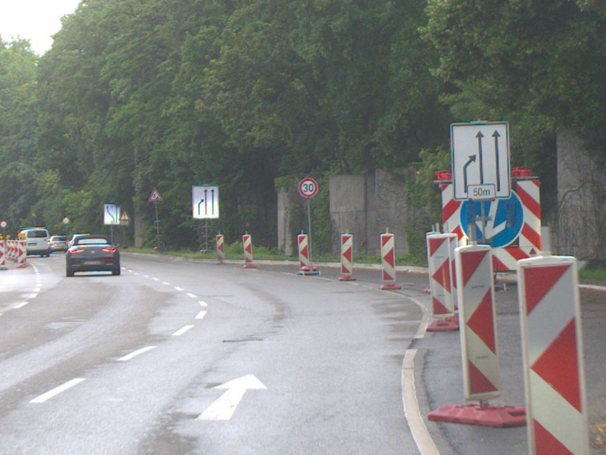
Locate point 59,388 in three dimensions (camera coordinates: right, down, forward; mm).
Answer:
(-2150, 1413, 19220)

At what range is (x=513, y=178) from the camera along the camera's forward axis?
4595 cm

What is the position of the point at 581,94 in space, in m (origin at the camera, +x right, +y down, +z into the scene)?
(6.93, -3.29, 55.00)

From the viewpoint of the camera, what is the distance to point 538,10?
2142 inches

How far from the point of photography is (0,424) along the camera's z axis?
613 inches

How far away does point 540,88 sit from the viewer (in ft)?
181

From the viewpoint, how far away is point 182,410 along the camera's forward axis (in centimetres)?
1682

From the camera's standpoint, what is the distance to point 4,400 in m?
17.8

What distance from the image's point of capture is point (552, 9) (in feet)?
178

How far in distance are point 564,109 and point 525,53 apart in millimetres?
1886

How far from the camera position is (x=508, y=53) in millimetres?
55670

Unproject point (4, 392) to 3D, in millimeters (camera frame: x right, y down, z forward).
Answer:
(-2533, 1393, 18442)

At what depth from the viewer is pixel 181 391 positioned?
60.9 feet
